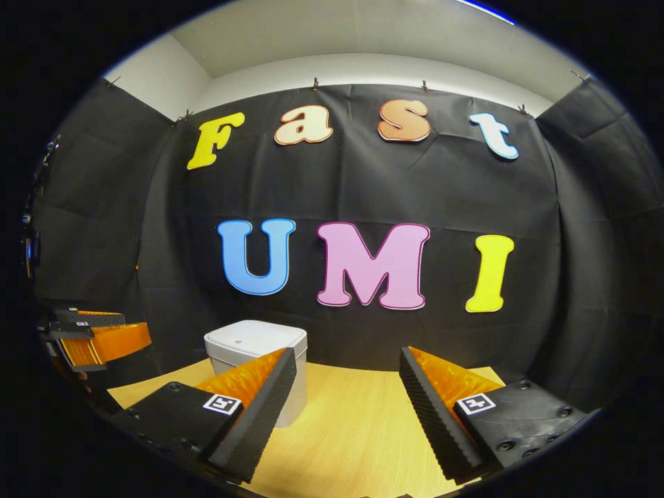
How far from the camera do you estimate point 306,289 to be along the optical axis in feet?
2.464

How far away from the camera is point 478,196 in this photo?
626mm

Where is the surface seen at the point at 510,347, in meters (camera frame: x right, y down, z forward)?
(0.735, 0.459, 0.598)

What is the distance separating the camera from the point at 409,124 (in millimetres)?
672

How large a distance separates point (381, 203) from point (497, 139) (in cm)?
61.7

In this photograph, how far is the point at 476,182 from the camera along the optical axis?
62.7 centimetres

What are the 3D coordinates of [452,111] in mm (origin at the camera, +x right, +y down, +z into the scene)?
(481, -643, 633)

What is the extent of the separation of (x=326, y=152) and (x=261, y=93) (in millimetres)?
536

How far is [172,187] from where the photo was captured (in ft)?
2.547

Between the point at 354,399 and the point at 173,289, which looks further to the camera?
the point at 173,289

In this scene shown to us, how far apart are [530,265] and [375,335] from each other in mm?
676

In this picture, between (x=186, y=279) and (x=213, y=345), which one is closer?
(x=213, y=345)

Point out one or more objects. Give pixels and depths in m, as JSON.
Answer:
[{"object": "bin", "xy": [255, 340], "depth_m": 0.433}]

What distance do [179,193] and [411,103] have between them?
108.9 cm

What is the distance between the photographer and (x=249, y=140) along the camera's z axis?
0.759 m

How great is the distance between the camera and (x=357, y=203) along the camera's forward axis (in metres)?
0.705

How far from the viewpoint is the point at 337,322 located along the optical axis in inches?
29.08

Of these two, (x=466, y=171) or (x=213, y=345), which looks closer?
(x=213, y=345)
